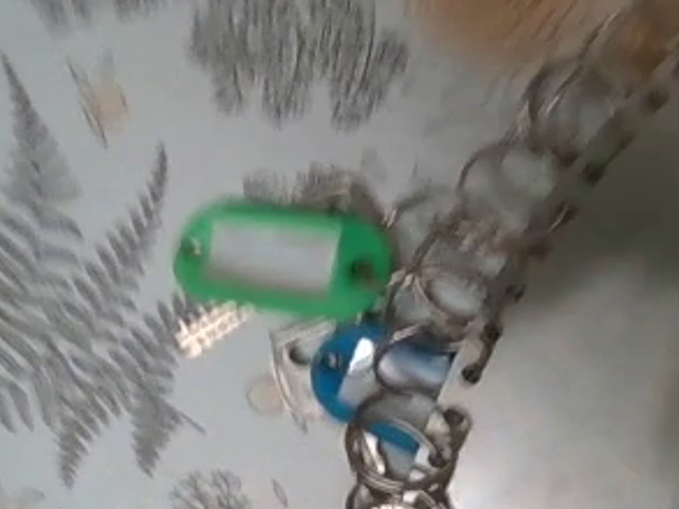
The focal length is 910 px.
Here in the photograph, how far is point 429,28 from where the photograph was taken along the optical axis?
0.628 ft

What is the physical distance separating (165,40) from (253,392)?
80 millimetres

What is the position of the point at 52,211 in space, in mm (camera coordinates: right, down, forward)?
(-64, -10, 212)

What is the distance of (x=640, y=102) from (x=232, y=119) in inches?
3.46

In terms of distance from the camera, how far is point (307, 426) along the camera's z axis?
0.656 feet

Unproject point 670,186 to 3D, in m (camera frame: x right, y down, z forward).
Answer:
(0.069, -0.014, 0.181)

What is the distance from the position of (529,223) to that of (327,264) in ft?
0.143

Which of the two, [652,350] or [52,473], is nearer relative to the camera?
[652,350]

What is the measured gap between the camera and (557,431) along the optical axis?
18.7cm

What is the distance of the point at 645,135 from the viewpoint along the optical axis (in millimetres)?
182

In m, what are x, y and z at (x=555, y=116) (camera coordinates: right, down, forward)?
(0.045, -0.029, 0.186)

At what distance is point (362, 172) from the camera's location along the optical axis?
19.6 centimetres

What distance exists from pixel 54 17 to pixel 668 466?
167 millimetres

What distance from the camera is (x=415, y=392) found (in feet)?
0.635

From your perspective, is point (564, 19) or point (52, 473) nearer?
point (564, 19)

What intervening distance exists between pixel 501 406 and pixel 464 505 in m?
0.023

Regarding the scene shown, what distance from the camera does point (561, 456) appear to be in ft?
0.615

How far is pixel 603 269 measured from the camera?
18.4 cm

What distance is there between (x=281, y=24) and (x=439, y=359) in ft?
0.264

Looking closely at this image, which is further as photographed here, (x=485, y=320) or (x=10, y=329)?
(x=10, y=329)

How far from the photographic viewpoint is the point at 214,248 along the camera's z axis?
20.3 cm
